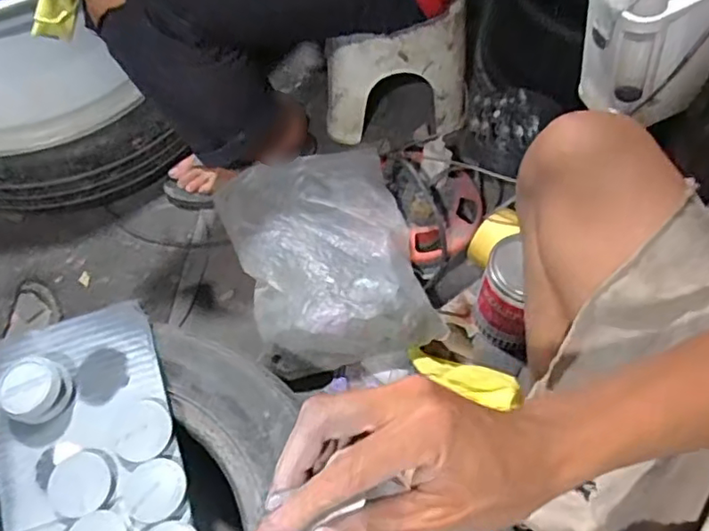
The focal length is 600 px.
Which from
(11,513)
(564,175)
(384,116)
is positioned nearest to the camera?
(564,175)

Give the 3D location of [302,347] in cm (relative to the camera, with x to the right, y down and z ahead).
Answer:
(-6.6, 10.4, 76.1)

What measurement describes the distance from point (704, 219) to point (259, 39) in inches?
23.86

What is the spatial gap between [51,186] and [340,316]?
0.487 meters

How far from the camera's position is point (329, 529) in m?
0.284

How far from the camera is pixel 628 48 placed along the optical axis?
596 mm

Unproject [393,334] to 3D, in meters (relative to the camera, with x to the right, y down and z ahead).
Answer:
(0.050, 0.089, 0.773)

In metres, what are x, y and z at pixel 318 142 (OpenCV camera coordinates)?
(-0.063, -0.215, 1.052)

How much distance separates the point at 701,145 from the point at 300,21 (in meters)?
0.513

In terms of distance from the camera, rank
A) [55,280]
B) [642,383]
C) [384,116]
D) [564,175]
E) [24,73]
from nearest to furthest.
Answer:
[642,383]
[564,175]
[24,73]
[55,280]
[384,116]

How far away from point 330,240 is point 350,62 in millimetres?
304

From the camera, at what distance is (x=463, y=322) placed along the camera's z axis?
0.828 meters

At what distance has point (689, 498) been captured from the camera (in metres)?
0.366

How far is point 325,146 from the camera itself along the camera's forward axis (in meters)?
1.050

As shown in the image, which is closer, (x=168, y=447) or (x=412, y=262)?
(x=168, y=447)

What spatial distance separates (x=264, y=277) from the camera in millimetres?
781

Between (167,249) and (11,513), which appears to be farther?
(167,249)

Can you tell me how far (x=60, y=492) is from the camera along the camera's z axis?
0.575 metres

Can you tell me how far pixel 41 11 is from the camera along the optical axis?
2.024 feet

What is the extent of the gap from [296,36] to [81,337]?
0.483m

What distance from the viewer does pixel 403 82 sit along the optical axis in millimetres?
1046

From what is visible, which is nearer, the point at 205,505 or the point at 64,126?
the point at 205,505

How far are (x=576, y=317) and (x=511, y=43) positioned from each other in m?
0.700
